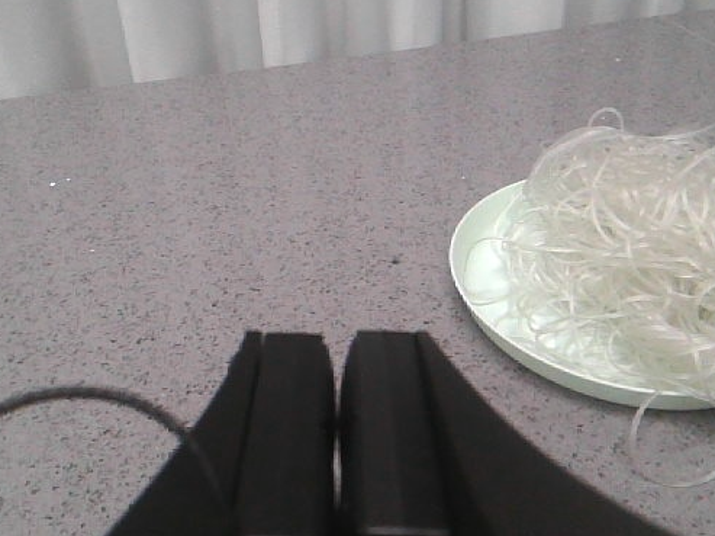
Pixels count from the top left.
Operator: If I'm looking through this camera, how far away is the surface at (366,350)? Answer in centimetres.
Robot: roughly 11.1 centimetres
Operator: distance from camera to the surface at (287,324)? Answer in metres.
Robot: roughly 0.379 metres
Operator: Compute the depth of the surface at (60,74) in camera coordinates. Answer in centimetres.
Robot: roughly 66.9 centimetres
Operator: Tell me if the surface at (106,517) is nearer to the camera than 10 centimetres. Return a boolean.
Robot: false
